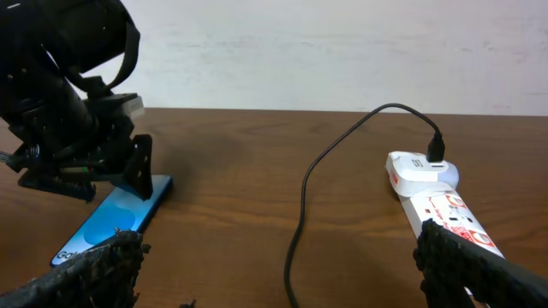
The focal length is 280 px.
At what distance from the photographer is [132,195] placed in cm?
36.5

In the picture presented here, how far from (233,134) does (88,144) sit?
0.29 metres

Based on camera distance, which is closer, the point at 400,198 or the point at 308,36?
the point at 400,198

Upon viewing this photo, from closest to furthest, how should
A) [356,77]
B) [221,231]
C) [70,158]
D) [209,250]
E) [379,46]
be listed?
[70,158], [209,250], [221,231], [379,46], [356,77]

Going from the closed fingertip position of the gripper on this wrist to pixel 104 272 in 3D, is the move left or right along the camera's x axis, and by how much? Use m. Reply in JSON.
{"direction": "left", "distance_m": 0.046}

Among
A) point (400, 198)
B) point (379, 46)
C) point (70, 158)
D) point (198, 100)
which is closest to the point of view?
point (70, 158)

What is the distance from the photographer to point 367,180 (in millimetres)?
396

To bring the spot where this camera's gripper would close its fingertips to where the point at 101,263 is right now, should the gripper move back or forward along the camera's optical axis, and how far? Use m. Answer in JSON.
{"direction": "back", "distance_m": 0.019}

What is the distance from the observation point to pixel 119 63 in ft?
2.02

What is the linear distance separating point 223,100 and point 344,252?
451mm

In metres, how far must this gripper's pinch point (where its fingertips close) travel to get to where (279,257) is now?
0.21

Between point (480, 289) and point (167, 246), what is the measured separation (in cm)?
29.8

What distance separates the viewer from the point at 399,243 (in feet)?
0.98

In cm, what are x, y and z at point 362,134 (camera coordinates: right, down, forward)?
(16.8, -3.4, 51.2)

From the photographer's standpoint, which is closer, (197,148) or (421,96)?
(197,148)

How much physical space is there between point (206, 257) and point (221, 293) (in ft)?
0.15

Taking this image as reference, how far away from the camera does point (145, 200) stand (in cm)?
35.7

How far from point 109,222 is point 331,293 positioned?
0.26 meters

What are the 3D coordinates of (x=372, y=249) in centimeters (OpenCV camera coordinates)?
(10.8, 10.3, 29.4)

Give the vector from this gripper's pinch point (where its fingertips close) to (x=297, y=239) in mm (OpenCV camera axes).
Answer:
(29, 62, 214)

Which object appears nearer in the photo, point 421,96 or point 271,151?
point 271,151

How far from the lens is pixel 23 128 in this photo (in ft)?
0.73

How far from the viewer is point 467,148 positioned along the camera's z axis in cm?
45.8

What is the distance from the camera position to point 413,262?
10.99 inches

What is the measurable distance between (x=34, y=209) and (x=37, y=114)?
21.8 cm

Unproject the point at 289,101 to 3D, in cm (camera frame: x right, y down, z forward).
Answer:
(4.0, -11.4, 61.7)

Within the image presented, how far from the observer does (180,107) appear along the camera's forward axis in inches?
25.73
